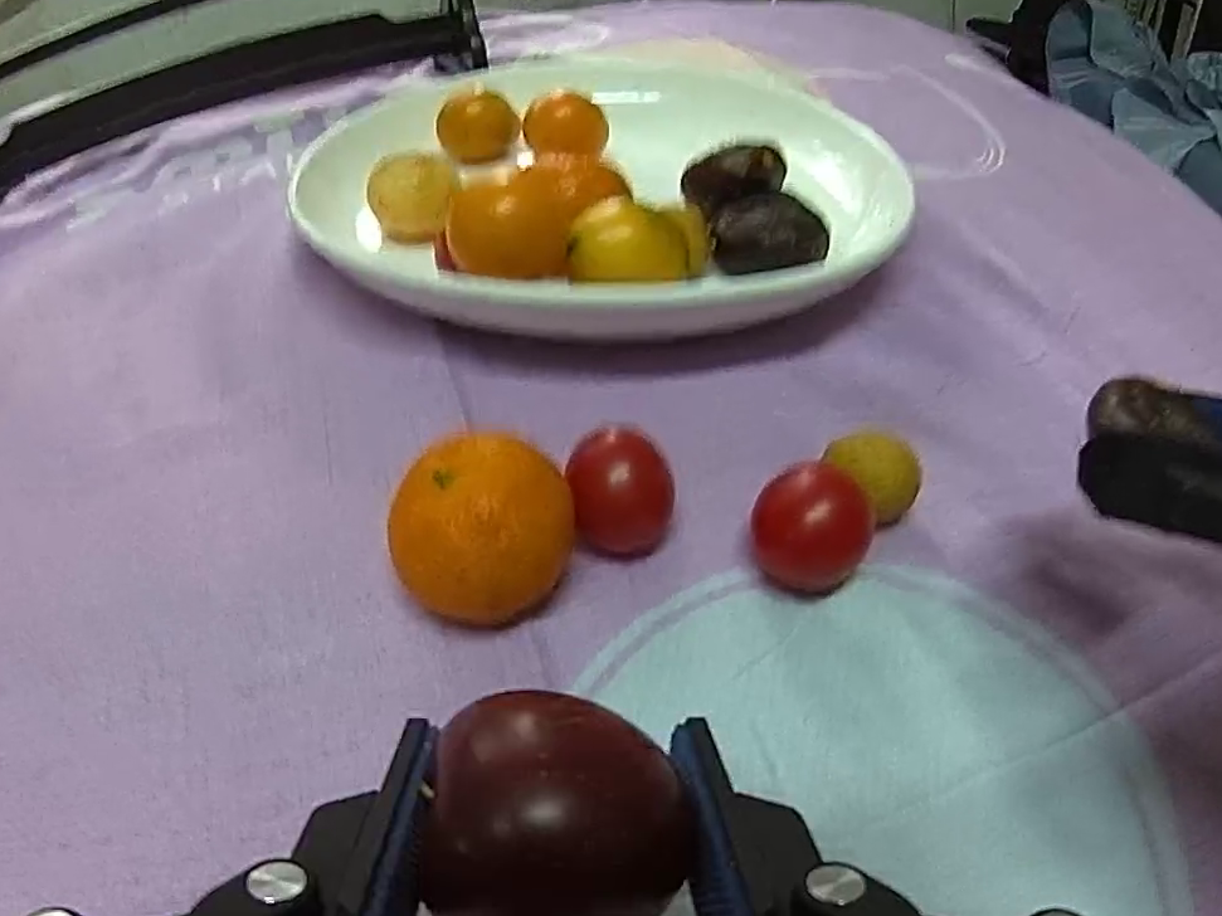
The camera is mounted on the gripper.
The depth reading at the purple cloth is 7 inches.
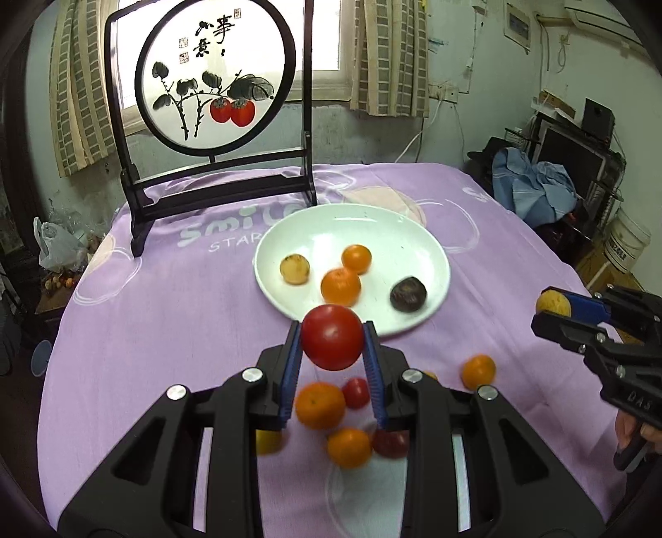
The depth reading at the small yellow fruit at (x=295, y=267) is 12 inches.
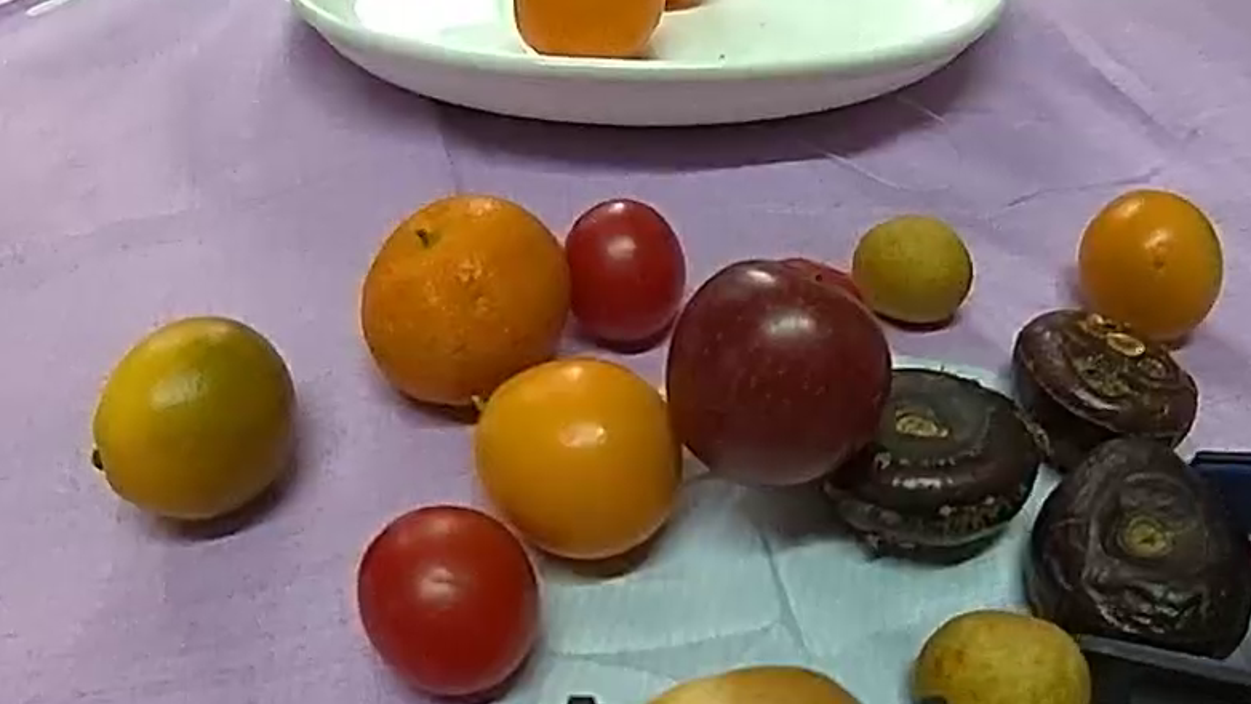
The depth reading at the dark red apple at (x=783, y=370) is 6 inches.
